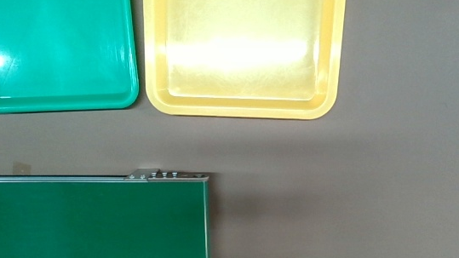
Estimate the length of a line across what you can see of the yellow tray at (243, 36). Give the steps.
Actual size ~ 26.3 cm
Opposite edges: (145, 41), (341, 41)
Apparent size = 341 - 145 = 196 px
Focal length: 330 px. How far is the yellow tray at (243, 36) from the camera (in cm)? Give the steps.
Distance = focal length * actual size / apparent size = 330 * 26.3 / 196 = 44.3 cm
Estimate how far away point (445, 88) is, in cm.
46.8
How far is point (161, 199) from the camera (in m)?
0.452
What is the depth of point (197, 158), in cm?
50.6
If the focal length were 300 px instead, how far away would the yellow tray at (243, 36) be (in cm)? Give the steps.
Distance = focal length * actual size / apparent size = 300 * 26.3 / 196 = 40.3 cm
